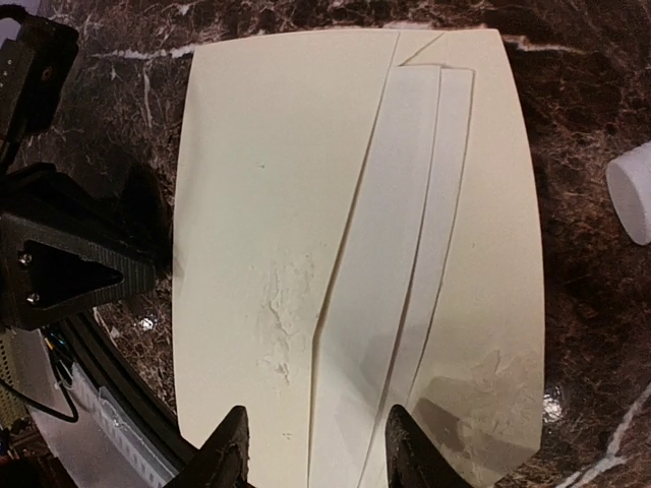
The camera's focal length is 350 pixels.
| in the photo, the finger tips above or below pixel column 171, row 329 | below |
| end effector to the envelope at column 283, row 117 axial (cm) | 6.8 |
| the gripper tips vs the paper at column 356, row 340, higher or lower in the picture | lower |
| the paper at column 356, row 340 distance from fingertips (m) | 0.034 |
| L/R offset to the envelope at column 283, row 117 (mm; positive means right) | -13 |
